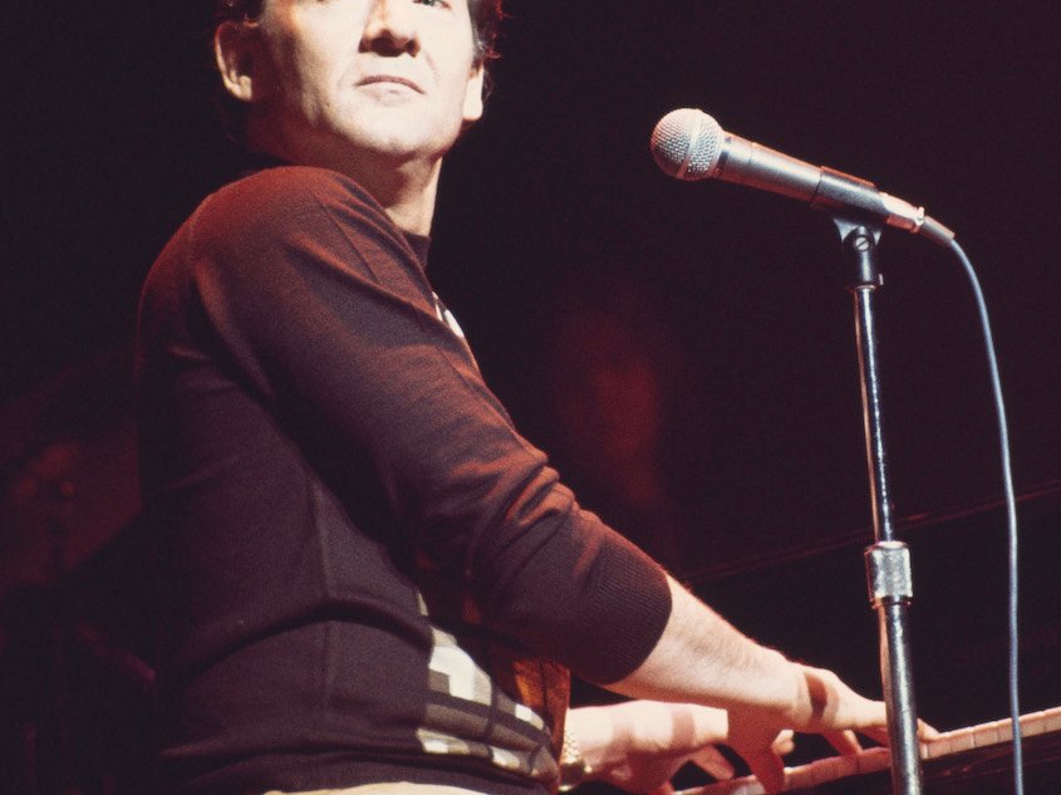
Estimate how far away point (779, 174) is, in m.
5.834
